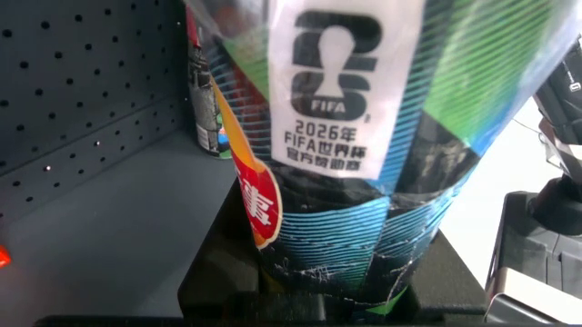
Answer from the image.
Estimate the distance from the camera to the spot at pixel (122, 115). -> 324 mm
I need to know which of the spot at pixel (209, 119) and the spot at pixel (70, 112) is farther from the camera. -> the spot at pixel (209, 119)
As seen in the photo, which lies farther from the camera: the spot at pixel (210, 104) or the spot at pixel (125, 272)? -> the spot at pixel (210, 104)
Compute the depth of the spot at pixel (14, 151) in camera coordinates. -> 250 mm
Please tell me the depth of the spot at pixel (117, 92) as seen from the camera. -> 306 mm
